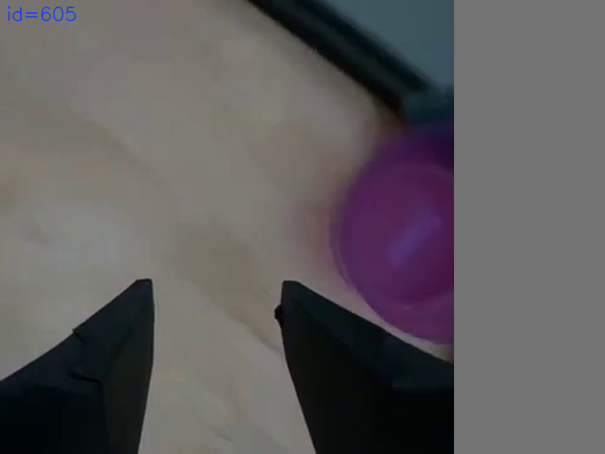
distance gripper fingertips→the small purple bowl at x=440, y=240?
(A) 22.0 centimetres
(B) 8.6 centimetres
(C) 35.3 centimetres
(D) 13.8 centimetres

(A)

